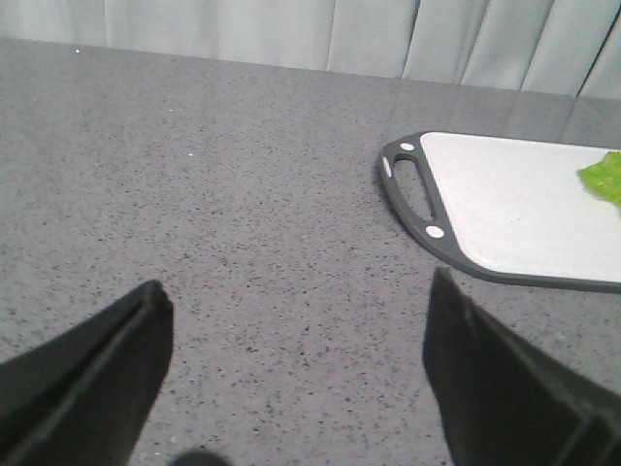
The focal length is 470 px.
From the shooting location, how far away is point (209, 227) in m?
0.388

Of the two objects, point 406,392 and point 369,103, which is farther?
point 369,103

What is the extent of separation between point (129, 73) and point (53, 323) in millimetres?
414

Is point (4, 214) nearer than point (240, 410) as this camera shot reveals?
No

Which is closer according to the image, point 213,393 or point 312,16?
point 213,393

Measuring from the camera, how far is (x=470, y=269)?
37.7 centimetres

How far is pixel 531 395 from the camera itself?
76 millimetres

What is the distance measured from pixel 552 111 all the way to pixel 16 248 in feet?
2.199

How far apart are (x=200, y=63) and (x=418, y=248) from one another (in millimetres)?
442

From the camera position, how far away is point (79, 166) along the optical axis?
1.432 feet

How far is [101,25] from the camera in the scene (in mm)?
669

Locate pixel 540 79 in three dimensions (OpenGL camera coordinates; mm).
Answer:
(349, 201, -729)

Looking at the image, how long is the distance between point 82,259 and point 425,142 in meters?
0.371

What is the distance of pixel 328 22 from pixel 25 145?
1.365 ft

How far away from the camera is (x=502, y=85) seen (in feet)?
2.418

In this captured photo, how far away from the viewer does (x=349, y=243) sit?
1.288 ft

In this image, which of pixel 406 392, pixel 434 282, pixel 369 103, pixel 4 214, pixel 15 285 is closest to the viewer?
pixel 434 282

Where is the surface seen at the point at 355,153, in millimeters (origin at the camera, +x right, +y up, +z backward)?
(48, 62, -516)

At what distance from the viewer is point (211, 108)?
22.24 inches

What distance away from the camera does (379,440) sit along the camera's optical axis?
10.27 inches

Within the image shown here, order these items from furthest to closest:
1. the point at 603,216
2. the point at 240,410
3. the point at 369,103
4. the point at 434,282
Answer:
the point at 369,103 > the point at 603,216 > the point at 240,410 > the point at 434,282

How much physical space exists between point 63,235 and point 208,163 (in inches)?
5.90

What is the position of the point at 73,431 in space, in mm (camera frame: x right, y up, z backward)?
(-36, -33, -73)
